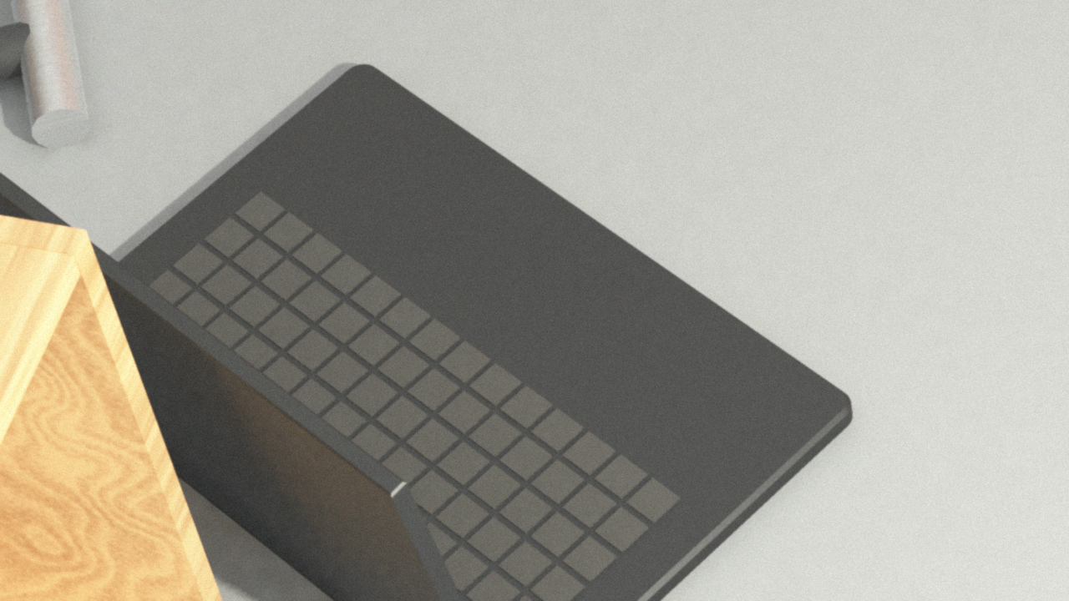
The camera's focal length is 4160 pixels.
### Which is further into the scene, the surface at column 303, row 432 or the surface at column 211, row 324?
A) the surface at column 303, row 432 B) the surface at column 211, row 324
B

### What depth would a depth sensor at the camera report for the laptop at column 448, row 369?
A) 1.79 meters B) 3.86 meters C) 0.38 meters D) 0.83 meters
A

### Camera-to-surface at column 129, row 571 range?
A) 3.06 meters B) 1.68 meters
B

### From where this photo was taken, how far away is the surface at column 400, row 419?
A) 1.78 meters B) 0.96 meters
A

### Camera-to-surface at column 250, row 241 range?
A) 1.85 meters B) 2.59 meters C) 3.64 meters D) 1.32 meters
A

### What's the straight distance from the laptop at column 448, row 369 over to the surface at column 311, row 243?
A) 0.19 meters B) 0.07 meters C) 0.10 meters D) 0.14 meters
C

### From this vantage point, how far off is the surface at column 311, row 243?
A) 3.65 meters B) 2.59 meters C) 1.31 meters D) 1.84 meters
D

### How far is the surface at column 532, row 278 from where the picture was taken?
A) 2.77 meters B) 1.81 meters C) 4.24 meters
B

